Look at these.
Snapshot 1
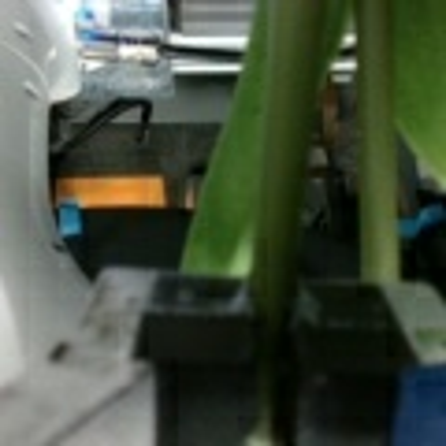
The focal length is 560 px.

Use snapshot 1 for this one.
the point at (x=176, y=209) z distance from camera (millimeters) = 1078
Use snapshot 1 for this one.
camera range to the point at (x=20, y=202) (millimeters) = 287
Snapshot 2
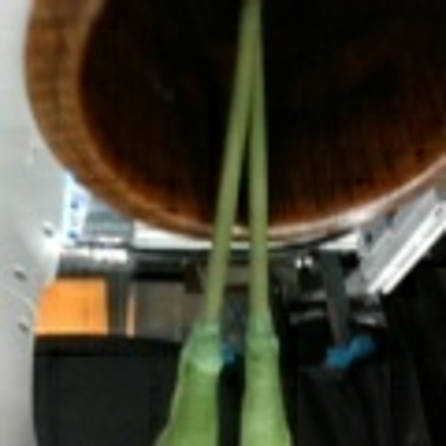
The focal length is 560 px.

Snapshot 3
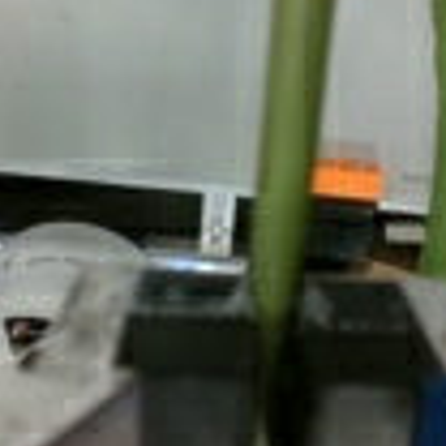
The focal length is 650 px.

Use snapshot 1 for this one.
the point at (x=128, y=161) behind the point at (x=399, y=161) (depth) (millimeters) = 960
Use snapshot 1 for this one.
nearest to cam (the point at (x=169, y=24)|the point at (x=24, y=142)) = point at (x=24, y=142)
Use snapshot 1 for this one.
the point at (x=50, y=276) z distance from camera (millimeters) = 279
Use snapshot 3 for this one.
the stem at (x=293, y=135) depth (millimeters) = 64
